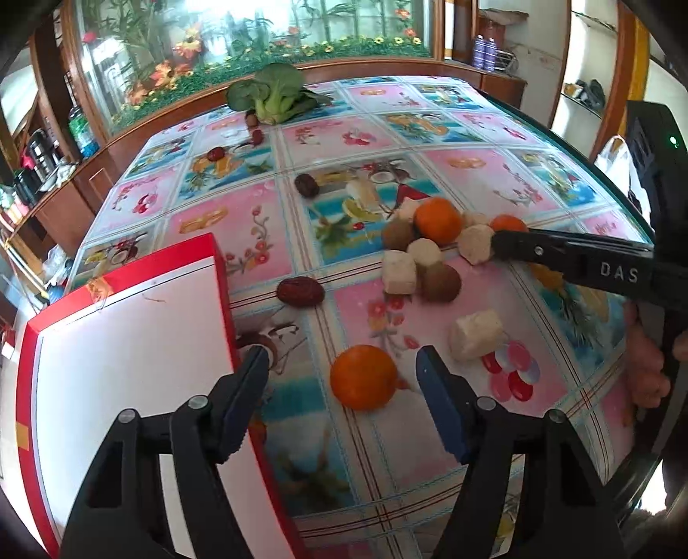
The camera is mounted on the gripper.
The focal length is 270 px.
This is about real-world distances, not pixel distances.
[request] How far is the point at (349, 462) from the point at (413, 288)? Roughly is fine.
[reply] About 4 inches
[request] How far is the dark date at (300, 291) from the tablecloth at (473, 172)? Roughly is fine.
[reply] About 9 inches
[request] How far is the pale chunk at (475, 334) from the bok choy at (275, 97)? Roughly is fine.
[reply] About 16 inches
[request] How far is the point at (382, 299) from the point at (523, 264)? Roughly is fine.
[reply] About 5 inches
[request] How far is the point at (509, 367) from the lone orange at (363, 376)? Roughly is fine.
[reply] About 4 inches
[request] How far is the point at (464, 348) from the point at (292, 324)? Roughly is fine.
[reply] About 4 inches
